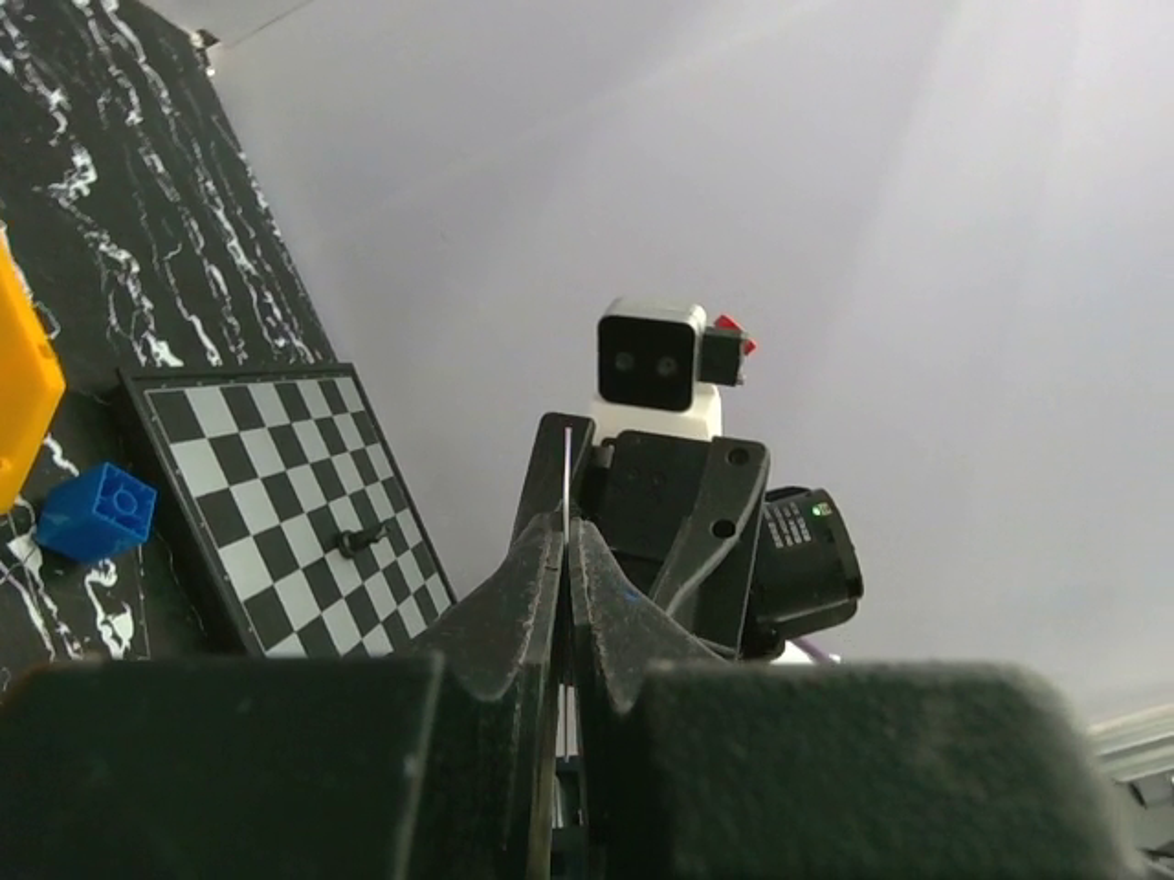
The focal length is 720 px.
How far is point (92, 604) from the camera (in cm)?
37.0
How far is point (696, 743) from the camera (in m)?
0.031
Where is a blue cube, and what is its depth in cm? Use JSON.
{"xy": [96, 517], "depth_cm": 34.6}
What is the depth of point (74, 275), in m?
0.447
